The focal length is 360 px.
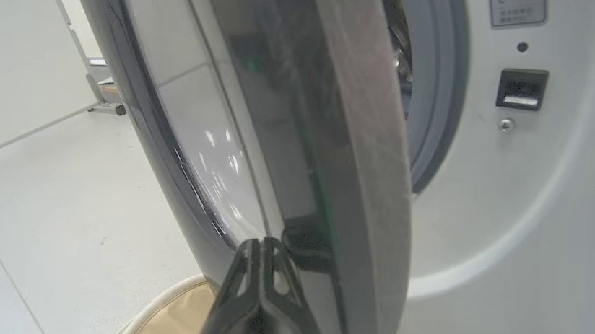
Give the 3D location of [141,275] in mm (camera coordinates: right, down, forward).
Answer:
(-378, 261, 804)

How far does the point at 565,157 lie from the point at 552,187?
0.019 metres

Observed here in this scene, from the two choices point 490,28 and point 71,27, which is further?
point 71,27

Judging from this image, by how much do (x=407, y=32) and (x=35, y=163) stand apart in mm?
1812

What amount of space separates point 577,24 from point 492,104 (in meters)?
0.060

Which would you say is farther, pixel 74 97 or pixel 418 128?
pixel 74 97

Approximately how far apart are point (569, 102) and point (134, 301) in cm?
80.9

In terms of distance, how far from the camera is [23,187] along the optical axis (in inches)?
51.73

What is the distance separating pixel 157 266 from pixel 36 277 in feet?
1.127

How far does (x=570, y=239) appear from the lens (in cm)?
21.6

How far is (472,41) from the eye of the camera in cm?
22.1

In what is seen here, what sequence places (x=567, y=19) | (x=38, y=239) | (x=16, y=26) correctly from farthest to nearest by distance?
(x=16, y=26) → (x=38, y=239) → (x=567, y=19)

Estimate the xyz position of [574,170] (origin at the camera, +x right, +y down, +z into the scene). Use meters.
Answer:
(0.146, 0.002, 0.200)

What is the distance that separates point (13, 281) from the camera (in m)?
0.837

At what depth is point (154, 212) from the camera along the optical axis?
104.3 centimetres

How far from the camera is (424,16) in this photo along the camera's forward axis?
23.0cm

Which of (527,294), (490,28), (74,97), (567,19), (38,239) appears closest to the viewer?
(567,19)

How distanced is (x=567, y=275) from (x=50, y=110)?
2355 millimetres

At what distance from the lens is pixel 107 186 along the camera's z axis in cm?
122.7

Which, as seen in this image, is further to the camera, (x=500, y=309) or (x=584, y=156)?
(x=500, y=309)

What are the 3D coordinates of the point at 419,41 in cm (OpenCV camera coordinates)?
(7.5, -7.8, 23.9)

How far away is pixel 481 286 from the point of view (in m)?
0.271

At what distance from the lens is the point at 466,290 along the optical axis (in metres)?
0.282
